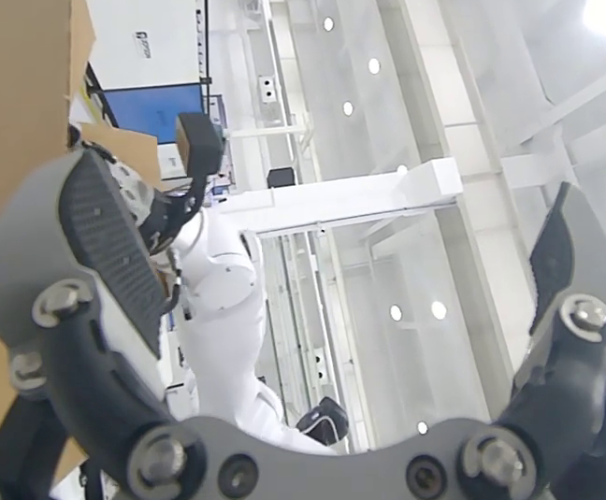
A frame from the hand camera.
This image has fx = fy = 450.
In this image, the depth of the surface at (597, 183) is roughly 13.5 feet.
Measured in 3D, the distance from the surface at (422, 400) to the surface at (535, 421) is 21.8 feet.
From the surface at (329, 266) to the surface at (597, 183) it is 13.1 feet.
Ranking the surface at (34, 333) and the surface at (379, 420) by depth, the farther comes out as the surface at (379, 420).
The vector from the surface at (425, 33) to the surface at (379, 420) has a length of 17.1 feet.
Comparing how far the surface at (329, 266) and the surface at (425, 33) are from the camera, the nearer is the surface at (425, 33).
Of the surface at (535, 421) and the surface at (422, 400), the camera is closer to the surface at (535, 421).
